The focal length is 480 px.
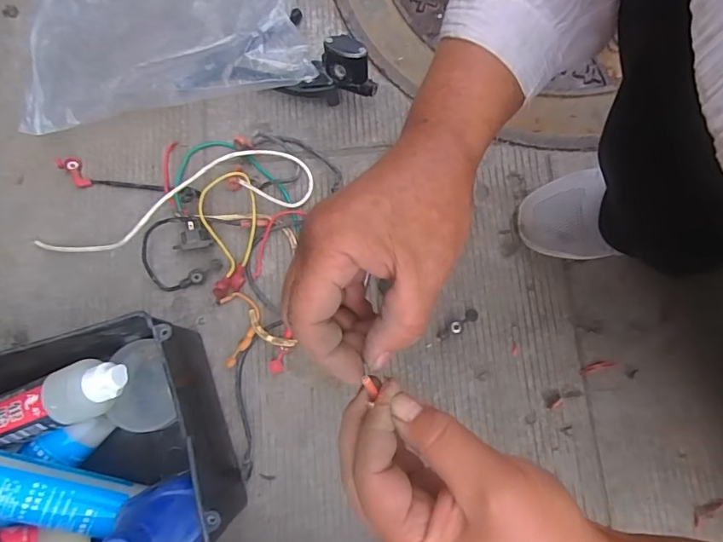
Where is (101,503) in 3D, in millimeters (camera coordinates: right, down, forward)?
(-232, 207, 425)

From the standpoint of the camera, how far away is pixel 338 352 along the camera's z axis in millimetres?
226

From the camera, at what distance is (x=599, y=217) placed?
0.484 metres

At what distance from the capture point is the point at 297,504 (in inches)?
18.83

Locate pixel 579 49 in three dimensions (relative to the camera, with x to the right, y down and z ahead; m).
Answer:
(0.122, -0.124, 0.267)

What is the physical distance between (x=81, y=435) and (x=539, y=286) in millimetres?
484

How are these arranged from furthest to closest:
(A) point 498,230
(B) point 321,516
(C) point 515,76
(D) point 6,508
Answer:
(A) point 498,230 > (B) point 321,516 > (D) point 6,508 > (C) point 515,76

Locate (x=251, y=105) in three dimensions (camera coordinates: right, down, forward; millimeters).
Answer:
(-133, -201, 578)

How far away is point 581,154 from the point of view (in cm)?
55.9

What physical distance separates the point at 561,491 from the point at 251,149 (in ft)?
1.527

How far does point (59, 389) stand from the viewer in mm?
396

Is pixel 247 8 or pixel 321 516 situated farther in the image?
pixel 247 8

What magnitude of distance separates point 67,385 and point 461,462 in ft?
1.136

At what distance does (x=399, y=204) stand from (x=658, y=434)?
44.2 cm

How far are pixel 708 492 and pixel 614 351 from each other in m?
0.157

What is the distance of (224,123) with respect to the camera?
1.892 ft

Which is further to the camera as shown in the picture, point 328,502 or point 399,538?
point 328,502

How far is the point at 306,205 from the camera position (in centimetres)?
54.3

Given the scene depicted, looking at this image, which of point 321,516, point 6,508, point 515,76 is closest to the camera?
point 515,76

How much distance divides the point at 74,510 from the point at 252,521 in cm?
15.9

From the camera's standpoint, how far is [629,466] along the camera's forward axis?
479mm

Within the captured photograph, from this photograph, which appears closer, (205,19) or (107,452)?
(107,452)

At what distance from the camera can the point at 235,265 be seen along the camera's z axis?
0.518 metres
